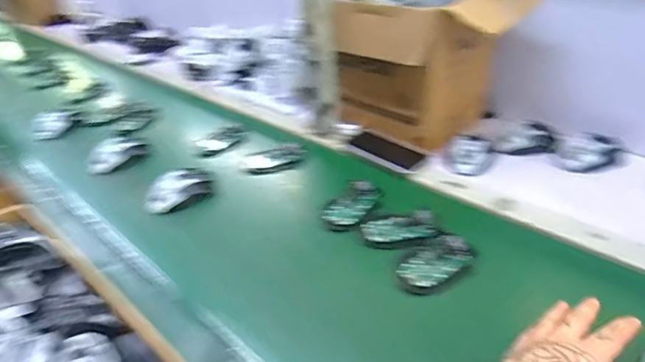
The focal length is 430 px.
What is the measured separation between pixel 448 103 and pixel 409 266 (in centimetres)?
34.3

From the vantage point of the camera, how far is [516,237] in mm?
628

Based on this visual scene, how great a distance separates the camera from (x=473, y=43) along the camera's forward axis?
70.8 cm

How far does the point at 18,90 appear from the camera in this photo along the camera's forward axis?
1260 millimetres

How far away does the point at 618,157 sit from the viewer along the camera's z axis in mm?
747

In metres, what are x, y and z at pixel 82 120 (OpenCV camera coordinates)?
(-0.557, -0.141, 1.008)

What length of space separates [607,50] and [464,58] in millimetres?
434

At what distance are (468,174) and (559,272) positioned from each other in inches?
8.68

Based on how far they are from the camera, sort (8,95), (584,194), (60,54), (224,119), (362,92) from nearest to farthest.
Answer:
(584,194) < (362,92) < (224,119) < (8,95) < (60,54)

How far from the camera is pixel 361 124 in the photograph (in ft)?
2.82

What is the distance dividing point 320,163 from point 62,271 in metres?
0.44

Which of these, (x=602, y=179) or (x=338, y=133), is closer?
(x=602, y=179)

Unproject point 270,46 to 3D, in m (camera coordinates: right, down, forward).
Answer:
(-0.133, -0.344, 1.110)

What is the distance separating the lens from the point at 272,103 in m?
1.05

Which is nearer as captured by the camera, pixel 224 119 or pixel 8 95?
pixel 224 119

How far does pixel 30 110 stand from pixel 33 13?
41.95 inches

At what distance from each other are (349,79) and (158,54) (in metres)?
0.83

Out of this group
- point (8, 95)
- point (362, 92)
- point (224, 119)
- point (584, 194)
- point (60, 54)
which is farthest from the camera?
point (60, 54)

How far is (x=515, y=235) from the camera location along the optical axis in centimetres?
63.1

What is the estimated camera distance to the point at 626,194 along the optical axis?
2.233 feet

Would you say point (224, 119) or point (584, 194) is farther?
point (224, 119)

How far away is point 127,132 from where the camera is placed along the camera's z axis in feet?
3.19

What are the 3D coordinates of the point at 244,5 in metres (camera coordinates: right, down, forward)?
(-0.330, -0.747, 1.845)
